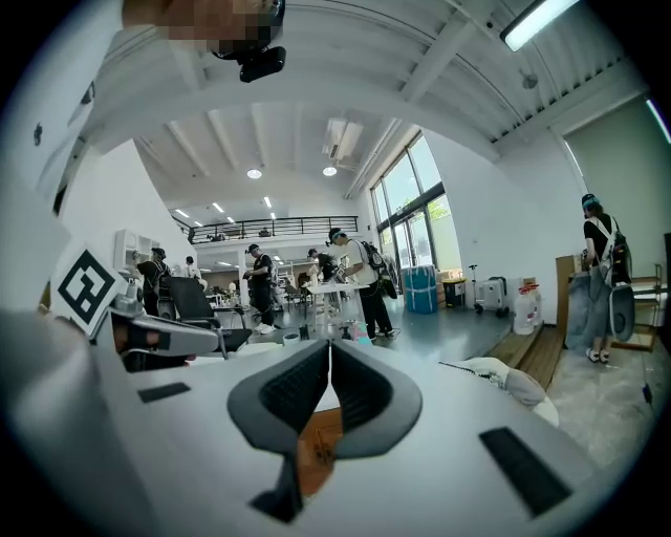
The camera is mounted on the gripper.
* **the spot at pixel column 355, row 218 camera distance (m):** 6.7
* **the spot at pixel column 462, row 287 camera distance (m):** 2.4
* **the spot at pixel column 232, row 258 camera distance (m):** 6.4
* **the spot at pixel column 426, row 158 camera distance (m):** 3.2
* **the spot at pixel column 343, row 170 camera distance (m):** 6.3
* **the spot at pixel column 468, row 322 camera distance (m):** 1.7
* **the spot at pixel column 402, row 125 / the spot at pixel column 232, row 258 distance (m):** 7.9
